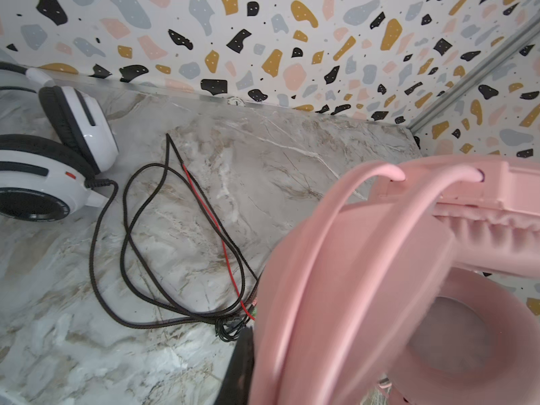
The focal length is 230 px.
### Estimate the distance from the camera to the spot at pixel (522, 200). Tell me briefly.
Roughly 0.089 meters.

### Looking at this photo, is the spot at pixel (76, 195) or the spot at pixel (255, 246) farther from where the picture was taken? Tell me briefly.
The spot at pixel (255, 246), by depth.

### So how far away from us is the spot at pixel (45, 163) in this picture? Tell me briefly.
About 0.222 meters from the camera.

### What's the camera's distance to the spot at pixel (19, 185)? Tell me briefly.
About 0.212 meters from the camera.

